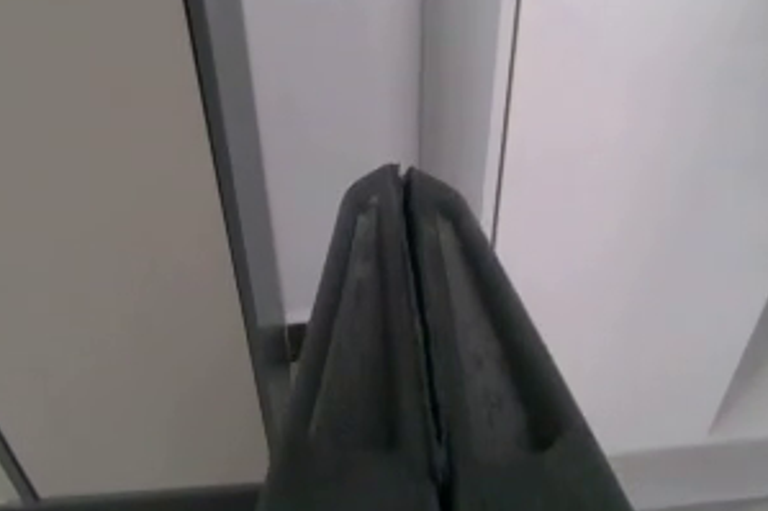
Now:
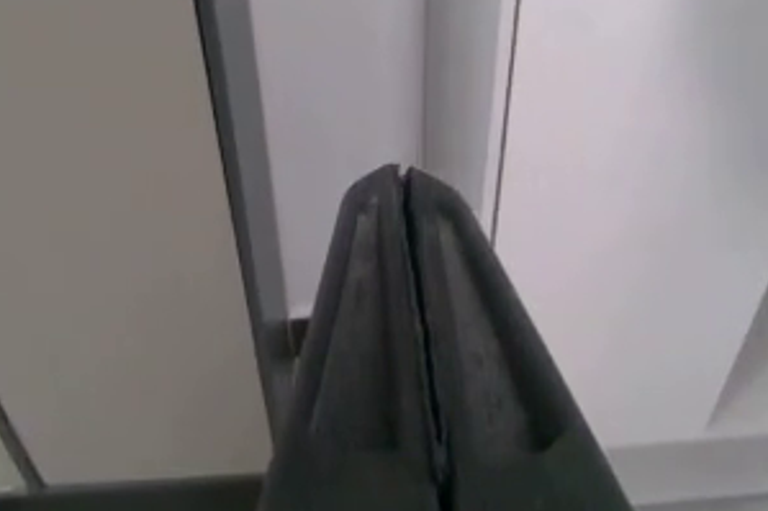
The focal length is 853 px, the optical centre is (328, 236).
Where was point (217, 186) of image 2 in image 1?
[210, 196]
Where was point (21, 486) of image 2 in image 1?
[15, 499]
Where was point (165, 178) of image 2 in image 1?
[158, 189]
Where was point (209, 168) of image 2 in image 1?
[202, 178]
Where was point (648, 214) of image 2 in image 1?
[650, 220]
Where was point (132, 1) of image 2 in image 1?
[121, 10]
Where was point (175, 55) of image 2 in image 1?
[167, 64]
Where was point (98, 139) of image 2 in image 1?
[89, 151]
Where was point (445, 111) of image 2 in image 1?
[443, 115]
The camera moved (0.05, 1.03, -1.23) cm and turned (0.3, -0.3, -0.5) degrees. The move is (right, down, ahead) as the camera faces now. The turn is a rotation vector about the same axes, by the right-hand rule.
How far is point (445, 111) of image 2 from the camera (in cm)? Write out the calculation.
Same point in image 1: (443, 115)
Lens distortion: small
With the camera's turn undone = (443, 115) rotated by (-0.3, 0.3, 0.5) degrees = (448, 120)
Parallax in y = 120 - 111 = 9 px, too small to triangulate
Depth ≈ 74.6 cm
